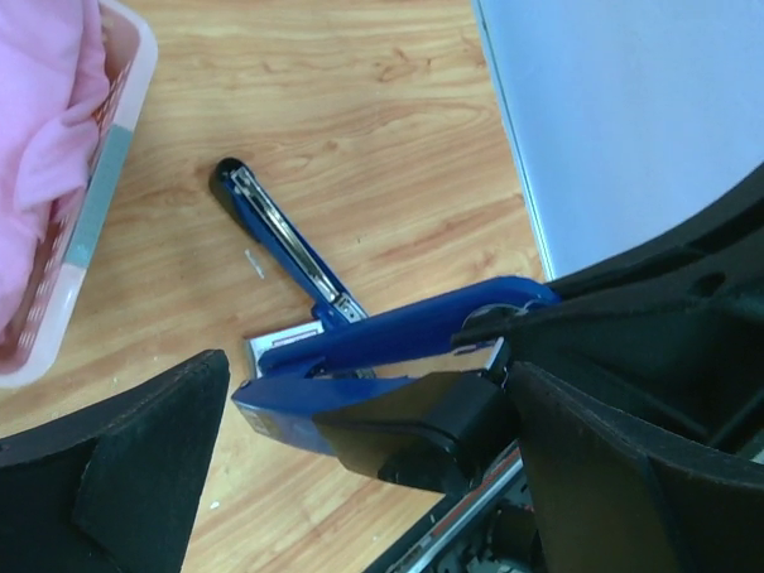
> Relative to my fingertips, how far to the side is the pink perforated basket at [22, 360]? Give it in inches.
6.8 in to the left
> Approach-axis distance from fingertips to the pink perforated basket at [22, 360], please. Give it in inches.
approximately 2.0 in
